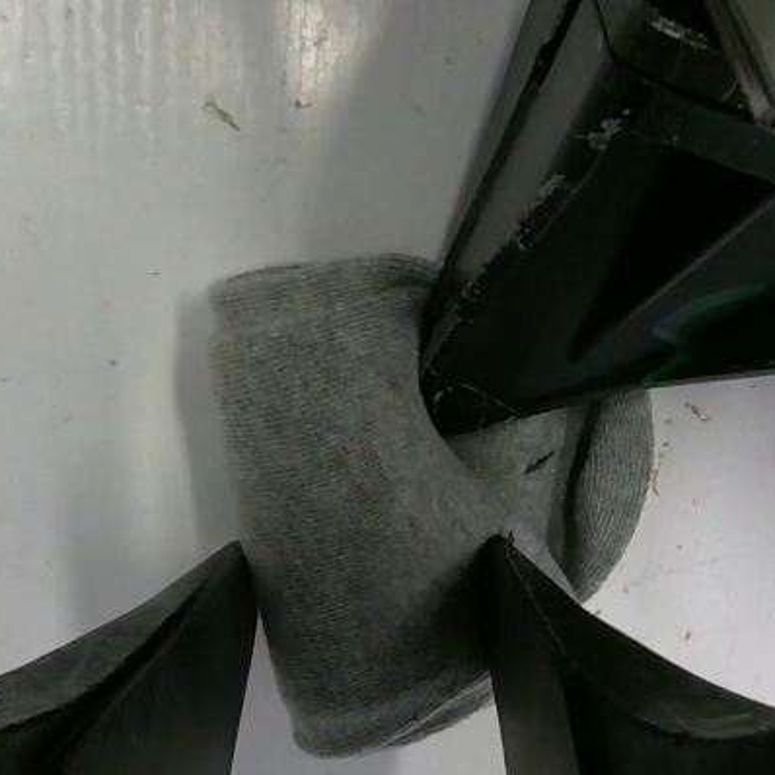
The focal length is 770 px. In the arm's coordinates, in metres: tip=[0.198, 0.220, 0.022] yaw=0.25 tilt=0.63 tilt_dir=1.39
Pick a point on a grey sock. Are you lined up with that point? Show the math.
Grey sock: at (369, 515)
Where the gripper would land if lowered vertically: (368, 558)
Error right in the image ≈ -0.003 m
Error up in the image ≈ 0.014 m
Image right, in the arm's axes = (cos(yaw), sin(yaw)) = (cos(0.25), sin(0.25)) = (0.969, 0.247)
Image up, in the arm's axes = (-sin(yaw), cos(yaw)) = (-0.247, 0.969)
Move = error right × image right + error up × image up = -0.003 × (0.969, 0.247) + 0.014 × (-0.247, 0.969) = (-0.006, 0.013) m
New position = tip + move = (0.198, 0.220) + (-0.006, 0.013) = (0.192, 0.233) m
Distance to move = √((-0.006)² + 0.013²) = 0.014 m
Lined up (within 0.02 m)? 0.014 < 0.02, so yes
